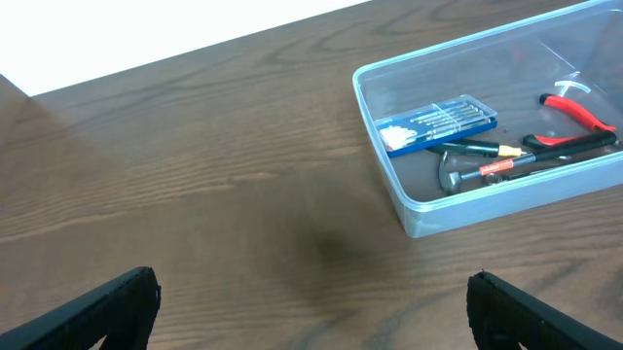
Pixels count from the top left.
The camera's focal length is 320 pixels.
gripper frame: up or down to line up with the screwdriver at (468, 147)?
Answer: Go down.
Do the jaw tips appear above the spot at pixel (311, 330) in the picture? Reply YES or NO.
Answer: YES.
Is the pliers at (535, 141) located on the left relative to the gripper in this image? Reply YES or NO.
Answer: NO
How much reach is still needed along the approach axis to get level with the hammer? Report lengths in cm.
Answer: 25.0 cm forward.
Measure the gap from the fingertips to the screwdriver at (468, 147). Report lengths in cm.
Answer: Approximately 33.0 cm.
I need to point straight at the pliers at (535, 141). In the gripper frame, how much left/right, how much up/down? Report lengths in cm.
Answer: It's 25.2 cm right and 5.0 cm down.
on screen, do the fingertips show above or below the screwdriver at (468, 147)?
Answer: The fingertips appear below the screwdriver at (468, 147) in the camera image.
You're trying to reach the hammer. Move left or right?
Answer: The answer is right.
